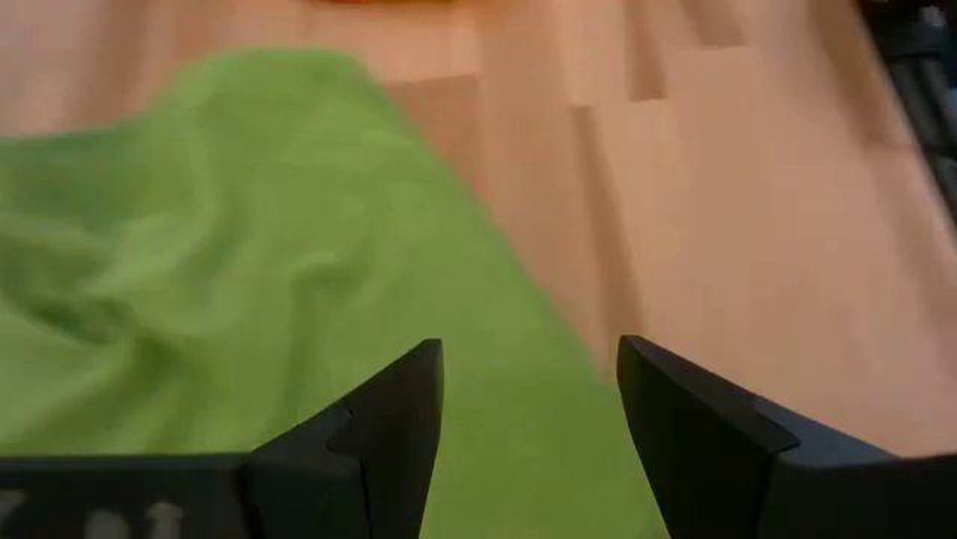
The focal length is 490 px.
How far forward until the jaws are level with the green towel at column 247, row 238?
(A) 201 mm (B) 356 mm (C) 114 mm
Answer:
C
What direction, left or right, puts the gripper in line with the green towel at column 247, row 238?
(A) right (B) left
Answer:
B
